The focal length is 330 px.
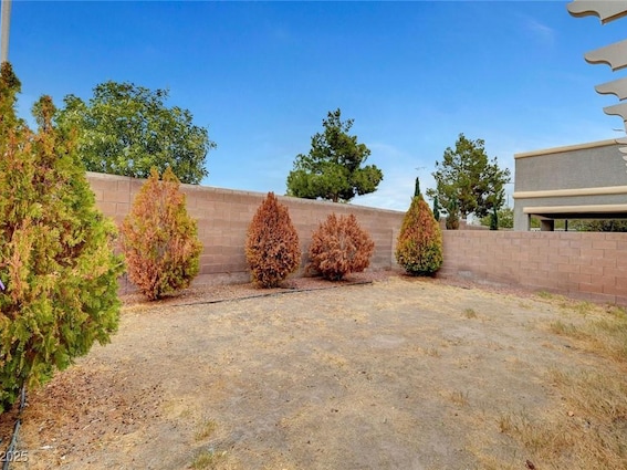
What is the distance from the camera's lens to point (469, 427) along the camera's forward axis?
219cm

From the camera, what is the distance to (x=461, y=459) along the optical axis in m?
1.86

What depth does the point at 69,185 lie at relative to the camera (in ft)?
7.91

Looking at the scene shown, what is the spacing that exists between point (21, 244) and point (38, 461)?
120 centimetres

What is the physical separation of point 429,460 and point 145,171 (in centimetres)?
1543

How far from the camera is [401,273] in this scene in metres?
10.4

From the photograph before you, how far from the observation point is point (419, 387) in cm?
278

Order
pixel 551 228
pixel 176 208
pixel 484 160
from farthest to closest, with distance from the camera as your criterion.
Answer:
pixel 484 160 > pixel 551 228 > pixel 176 208

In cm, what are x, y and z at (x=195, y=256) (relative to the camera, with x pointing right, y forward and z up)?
(-213, 607, -38)

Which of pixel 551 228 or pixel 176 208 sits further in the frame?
pixel 551 228

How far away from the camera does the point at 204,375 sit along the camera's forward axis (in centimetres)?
296

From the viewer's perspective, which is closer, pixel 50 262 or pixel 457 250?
pixel 50 262

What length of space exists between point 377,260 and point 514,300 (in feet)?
15.2

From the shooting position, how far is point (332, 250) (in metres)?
8.37

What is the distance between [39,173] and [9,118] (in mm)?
390

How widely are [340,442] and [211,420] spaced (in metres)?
0.87

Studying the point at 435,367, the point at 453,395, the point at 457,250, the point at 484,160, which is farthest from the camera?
the point at 484,160

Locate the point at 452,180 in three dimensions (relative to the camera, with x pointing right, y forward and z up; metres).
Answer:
(8.94, 21.16, 3.48)

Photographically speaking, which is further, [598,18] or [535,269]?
[535,269]

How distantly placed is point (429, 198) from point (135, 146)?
17.7 metres

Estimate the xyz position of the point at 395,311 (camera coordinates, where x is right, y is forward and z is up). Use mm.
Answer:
(1410, 5689, -1306)

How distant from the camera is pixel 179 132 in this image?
51.1 feet

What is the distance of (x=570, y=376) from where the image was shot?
3.01 meters
